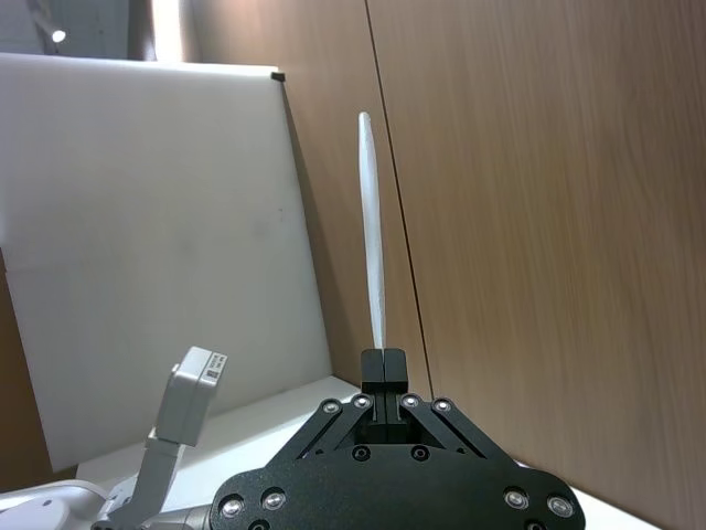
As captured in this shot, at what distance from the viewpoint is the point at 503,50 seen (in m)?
0.435

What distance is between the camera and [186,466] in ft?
2.237

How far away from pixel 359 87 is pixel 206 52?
2.885 feet

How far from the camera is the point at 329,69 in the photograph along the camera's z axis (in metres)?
0.733

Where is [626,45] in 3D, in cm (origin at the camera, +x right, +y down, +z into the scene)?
(21.3, -17.2, 33.7)

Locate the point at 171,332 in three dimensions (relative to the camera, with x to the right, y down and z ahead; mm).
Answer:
(-346, 128, 814)

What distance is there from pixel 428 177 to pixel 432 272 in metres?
0.131

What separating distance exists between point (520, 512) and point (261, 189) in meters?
0.855

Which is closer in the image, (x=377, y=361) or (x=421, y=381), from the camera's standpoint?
(x=377, y=361)

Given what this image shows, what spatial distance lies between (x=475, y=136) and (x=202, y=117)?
56.7 centimetres

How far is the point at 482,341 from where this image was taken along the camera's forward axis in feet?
1.807

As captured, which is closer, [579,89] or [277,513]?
[277,513]

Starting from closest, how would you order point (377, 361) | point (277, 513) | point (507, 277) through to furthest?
point (277, 513) → point (377, 361) → point (507, 277)

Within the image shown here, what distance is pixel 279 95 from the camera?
0.905m

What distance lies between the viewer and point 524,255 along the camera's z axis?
1.527 ft

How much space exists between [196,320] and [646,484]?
730 millimetres

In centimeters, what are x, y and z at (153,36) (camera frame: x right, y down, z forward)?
(-92.0, -104.2, 196.3)

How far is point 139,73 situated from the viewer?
0.776m

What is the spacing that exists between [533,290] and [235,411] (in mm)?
640

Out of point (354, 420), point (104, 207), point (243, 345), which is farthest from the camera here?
point (243, 345)

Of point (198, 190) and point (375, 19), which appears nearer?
point (375, 19)

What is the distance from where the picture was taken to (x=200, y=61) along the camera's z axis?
1.397m

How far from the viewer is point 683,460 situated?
367 millimetres
